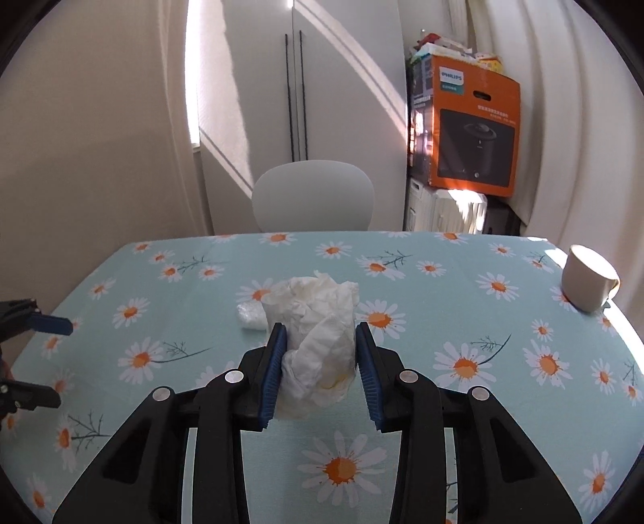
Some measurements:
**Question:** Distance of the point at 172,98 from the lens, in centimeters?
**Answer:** 63 centimeters

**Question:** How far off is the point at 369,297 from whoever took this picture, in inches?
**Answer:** 11 inches

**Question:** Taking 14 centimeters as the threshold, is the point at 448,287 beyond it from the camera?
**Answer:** Yes

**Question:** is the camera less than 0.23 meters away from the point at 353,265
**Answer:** No

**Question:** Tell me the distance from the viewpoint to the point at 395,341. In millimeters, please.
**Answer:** 211 millimeters

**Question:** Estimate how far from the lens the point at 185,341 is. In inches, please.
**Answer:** 9 inches

